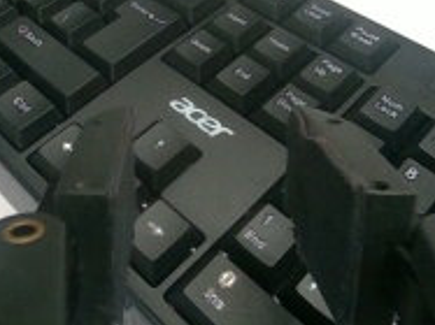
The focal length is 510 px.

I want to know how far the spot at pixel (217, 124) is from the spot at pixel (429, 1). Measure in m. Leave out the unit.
0.129
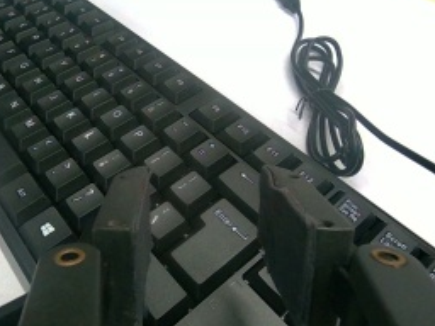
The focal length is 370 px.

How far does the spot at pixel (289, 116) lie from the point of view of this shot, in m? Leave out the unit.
0.225
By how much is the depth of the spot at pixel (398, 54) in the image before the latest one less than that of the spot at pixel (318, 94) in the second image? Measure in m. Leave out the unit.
0.046
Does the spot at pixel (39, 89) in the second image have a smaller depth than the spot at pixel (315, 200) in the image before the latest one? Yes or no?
No.
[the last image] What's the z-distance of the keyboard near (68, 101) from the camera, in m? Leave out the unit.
0.188
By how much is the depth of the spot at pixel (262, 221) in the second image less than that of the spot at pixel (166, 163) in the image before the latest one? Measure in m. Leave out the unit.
0.039
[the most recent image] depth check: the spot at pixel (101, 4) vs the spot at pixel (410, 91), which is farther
spot at pixel (101, 4)
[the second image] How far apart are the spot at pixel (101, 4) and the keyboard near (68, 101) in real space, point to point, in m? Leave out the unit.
0.145
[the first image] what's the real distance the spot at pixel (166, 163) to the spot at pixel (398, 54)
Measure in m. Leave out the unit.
0.089
